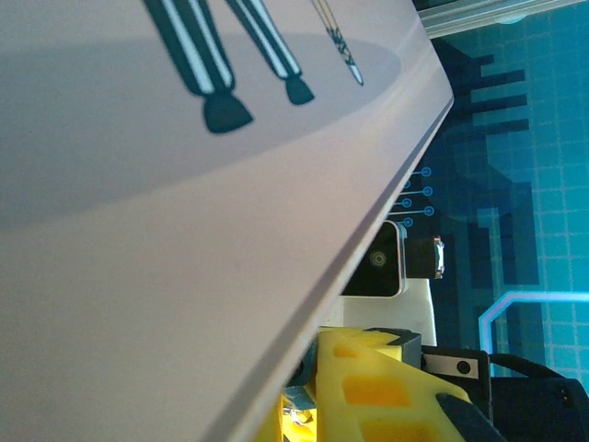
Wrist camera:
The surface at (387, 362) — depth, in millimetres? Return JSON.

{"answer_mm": 73}

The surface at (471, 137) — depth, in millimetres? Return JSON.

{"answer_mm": 646}

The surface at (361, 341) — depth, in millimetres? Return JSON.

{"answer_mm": 127}

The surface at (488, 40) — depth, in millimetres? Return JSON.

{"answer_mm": 639}

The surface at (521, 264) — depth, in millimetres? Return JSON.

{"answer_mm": 608}

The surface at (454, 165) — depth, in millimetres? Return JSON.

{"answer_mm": 656}

